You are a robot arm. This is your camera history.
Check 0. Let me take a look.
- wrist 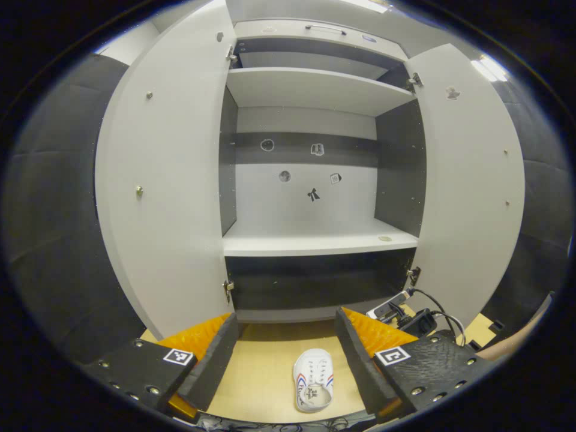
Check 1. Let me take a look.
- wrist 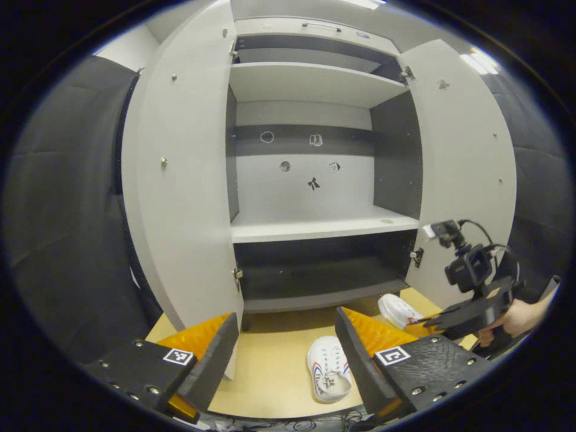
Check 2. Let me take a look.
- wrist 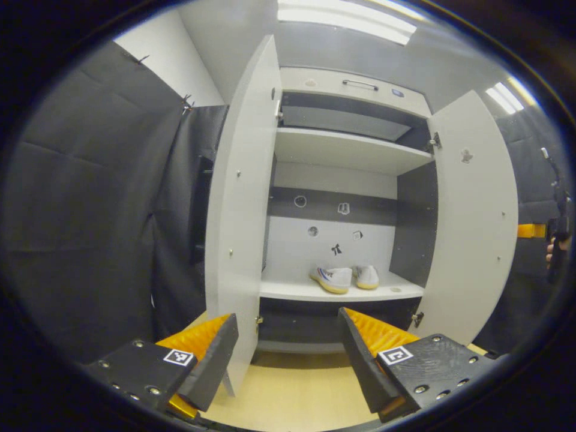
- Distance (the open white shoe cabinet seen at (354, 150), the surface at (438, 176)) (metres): 0.288
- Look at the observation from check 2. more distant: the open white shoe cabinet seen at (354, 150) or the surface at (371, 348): open white shoe cabinet seen at (354, 150)
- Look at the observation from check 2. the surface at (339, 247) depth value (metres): 0.738
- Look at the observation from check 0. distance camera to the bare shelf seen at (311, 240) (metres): 0.429
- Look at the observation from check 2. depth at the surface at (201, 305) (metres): 0.913
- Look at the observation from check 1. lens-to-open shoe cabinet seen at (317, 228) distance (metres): 0.414
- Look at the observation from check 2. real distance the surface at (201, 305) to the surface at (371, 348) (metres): 1.118
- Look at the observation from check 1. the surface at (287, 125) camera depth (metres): 0.562
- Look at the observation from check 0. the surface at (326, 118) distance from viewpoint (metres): 0.550
